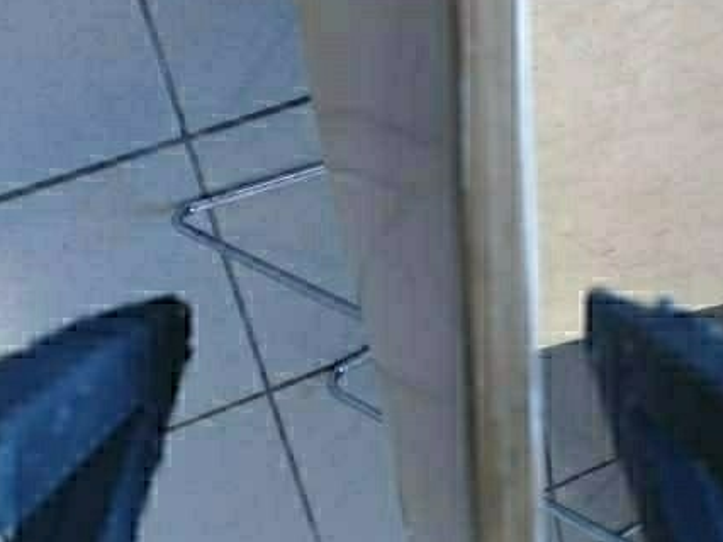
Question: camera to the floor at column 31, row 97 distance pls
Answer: I'd say 905 mm.

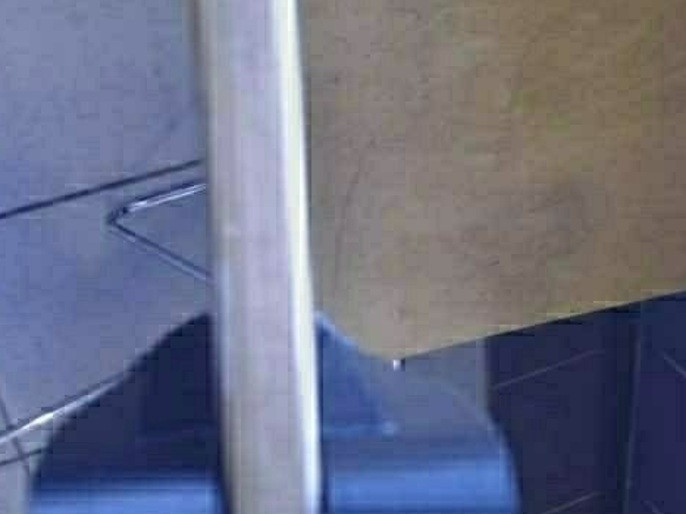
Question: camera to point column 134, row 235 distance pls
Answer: I'd say 931 mm.

